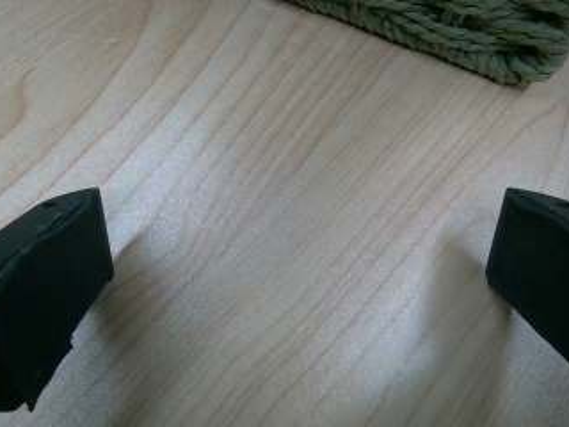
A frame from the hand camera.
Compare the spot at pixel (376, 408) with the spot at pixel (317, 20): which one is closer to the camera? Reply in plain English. Weighing the spot at pixel (376, 408) against the spot at pixel (317, 20) for camera distance, the nearer is the spot at pixel (376, 408).
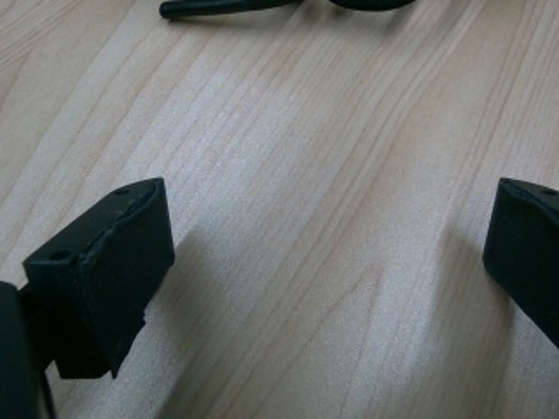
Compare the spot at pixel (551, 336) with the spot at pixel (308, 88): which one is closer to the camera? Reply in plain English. Weighing the spot at pixel (551, 336) against the spot at pixel (308, 88) for camera distance, the nearer is the spot at pixel (551, 336).
